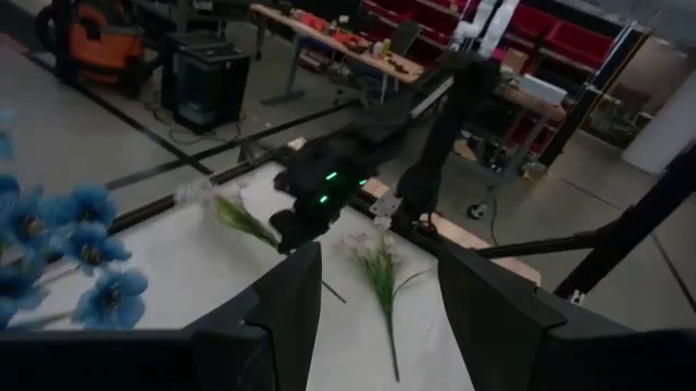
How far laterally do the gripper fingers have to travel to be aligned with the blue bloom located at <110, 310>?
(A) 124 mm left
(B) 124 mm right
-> (A) 124 mm left
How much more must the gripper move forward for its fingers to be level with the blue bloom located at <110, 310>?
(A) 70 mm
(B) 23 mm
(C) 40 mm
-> (C) 40 mm
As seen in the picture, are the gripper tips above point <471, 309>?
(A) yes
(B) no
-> (A) yes
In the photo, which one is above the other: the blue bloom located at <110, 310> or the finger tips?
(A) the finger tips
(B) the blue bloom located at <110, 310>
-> (A) the finger tips
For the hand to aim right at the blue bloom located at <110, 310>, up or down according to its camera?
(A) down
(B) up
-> (A) down
